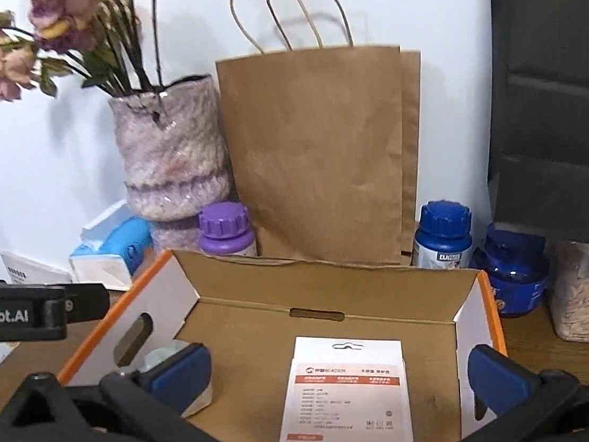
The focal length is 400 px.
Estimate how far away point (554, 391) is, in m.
0.076
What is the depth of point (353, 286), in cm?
38.3
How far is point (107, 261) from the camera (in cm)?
43.0
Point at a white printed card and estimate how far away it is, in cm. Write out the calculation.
Location: (345, 391)
Endpoints: (286, 395), (409, 399)
Size in pixels = √((409 − 286)² + (399 − 395)²) = 123 px
True size ≈ 9.4 cm
Depth = focal length × true size ÷ size in pixels = 400 × 9.4 ÷ 123 = 30.6 cm
